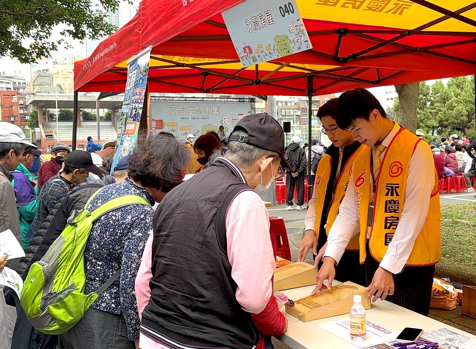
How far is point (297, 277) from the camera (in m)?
2.436
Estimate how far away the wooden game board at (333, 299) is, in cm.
200.6
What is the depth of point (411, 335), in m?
1.695
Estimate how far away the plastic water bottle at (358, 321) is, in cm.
170.7
